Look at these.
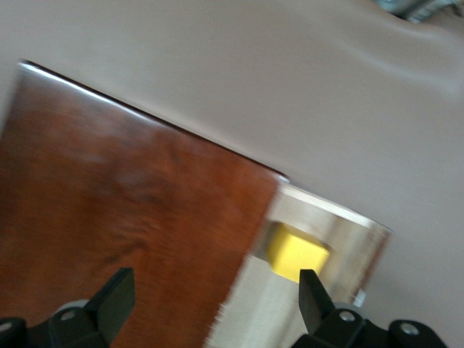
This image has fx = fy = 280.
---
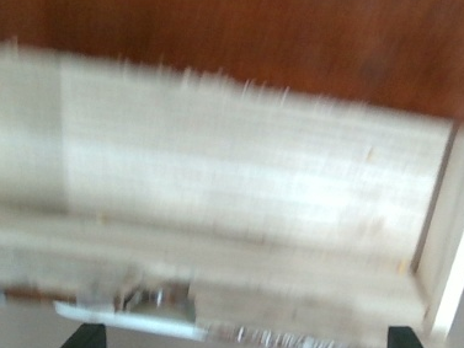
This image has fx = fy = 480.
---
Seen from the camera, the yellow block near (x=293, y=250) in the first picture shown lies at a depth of 309 mm.
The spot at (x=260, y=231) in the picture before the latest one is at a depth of 269 mm.
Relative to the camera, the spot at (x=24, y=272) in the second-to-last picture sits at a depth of 265 mm.
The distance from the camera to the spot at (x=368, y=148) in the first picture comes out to 474 mm.
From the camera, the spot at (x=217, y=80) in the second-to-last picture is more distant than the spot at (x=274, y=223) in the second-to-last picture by 87 mm.
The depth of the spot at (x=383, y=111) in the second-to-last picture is 465 mm.
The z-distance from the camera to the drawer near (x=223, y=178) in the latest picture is 303 mm.
